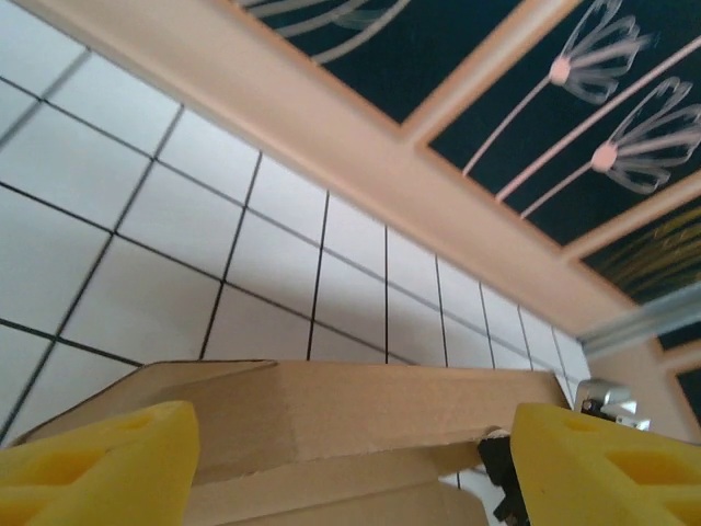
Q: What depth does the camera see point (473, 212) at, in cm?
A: approximately 63.8 cm
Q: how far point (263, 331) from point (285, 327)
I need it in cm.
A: approximately 2.5 cm
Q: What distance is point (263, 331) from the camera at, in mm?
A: approximately 401 mm
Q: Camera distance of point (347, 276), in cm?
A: approximately 51.1 cm
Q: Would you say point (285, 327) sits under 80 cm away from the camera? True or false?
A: true
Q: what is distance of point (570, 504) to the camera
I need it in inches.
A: approximately 2.8 in
